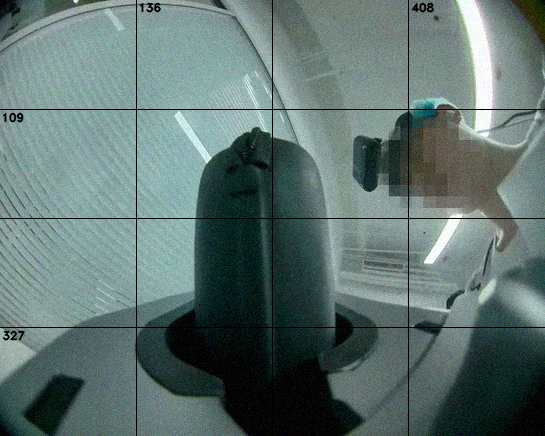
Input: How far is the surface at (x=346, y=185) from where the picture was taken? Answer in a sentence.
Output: Measured from the camera, the surface at (x=346, y=185) is 2355 mm away.
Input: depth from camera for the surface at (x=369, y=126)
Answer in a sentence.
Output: The surface at (x=369, y=126) is at a depth of 1466 mm.
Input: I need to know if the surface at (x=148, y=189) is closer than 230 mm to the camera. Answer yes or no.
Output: No
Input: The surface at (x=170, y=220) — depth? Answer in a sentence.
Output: The distance from the camera to the surface at (x=170, y=220) comes out to 377 mm.
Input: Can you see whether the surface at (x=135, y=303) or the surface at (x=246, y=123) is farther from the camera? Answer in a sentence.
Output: Out of the surface at (x=135, y=303) and the surface at (x=246, y=123), the one further from the camera is the surface at (x=246, y=123).
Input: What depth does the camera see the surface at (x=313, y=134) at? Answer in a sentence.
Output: Judging by eye, the surface at (x=313, y=134) is 1405 mm from the camera.
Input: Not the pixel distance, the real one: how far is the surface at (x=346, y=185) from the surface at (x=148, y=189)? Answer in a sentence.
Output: Measured in 3D, the distance from the surface at (x=346, y=185) to the surface at (x=148, y=189) is 2643 mm.
